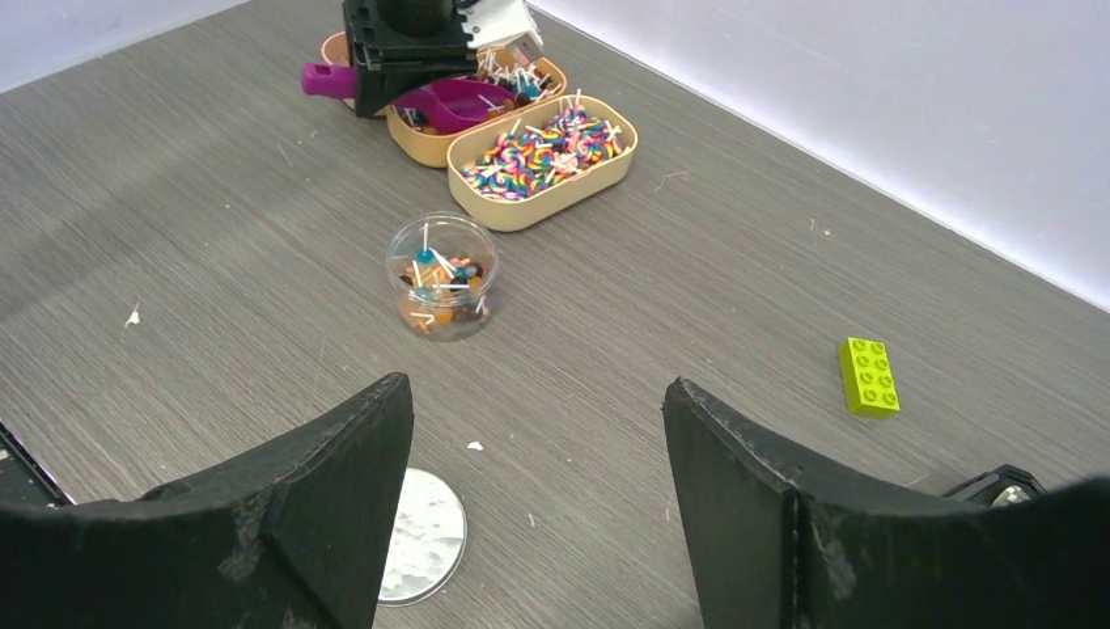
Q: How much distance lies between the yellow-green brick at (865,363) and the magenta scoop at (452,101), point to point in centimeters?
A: 43.6
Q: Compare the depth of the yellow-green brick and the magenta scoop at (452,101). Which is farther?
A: magenta scoop
